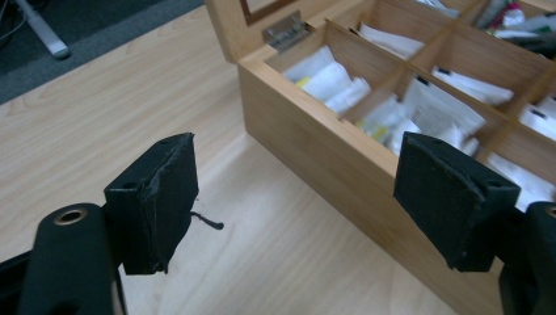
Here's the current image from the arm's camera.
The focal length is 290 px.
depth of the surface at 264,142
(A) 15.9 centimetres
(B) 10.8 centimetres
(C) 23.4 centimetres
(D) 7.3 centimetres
(C) 23.4 centimetres
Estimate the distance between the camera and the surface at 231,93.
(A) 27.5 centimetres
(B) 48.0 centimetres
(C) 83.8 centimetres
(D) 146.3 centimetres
(A) 27.5 centimetres
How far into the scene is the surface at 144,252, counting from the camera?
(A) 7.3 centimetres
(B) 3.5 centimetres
(A) 7.3 centimetres
